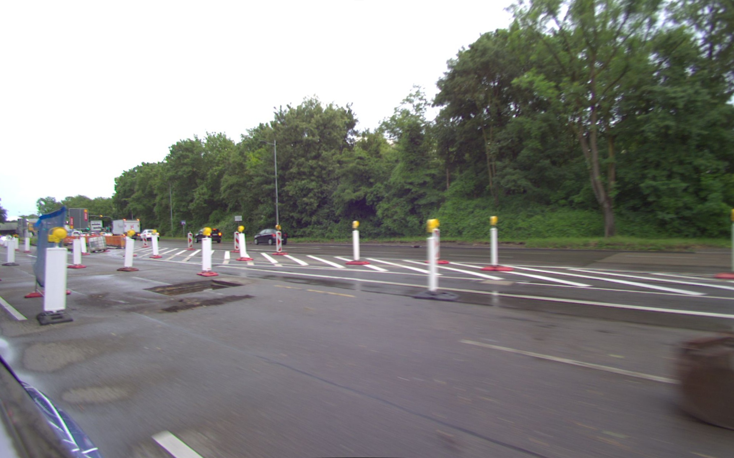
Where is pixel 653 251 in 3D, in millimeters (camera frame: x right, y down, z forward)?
(13333, 1040, 17373)

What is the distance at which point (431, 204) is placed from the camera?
1180 inches

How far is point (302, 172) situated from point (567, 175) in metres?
23.6

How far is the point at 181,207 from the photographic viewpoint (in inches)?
2400

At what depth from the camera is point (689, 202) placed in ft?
60.5

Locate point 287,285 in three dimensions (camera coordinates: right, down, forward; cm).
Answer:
(-198, 151, 1024)

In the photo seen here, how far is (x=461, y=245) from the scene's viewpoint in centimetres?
2481

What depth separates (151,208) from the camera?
78.4m

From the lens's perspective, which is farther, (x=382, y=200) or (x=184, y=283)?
(x=382, y=200)

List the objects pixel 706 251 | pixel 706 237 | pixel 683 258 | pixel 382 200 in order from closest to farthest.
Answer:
1. pixel 683 258
2. pixel 706 251
3. pixel 706 237
4. pixel 382 200

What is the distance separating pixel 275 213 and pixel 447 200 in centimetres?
1981

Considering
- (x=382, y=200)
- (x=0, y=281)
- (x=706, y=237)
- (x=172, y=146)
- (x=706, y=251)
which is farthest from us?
(x=172, y=146)

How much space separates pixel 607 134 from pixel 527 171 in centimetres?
463

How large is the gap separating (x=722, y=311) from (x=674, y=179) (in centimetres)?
1589

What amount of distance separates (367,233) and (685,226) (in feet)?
66.5

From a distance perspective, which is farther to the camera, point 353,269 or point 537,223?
point 537,223

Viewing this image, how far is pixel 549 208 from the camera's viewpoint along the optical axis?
76.5ft

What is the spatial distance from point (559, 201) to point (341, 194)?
16.4 meters

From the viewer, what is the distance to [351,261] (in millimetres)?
16101

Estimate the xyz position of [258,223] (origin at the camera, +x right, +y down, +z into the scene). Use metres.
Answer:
(-11.12, -0.44, 41.31)

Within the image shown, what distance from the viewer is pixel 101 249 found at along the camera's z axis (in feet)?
101

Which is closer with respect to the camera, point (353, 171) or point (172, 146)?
point (353, 171)

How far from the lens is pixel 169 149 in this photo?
6087 centimetres
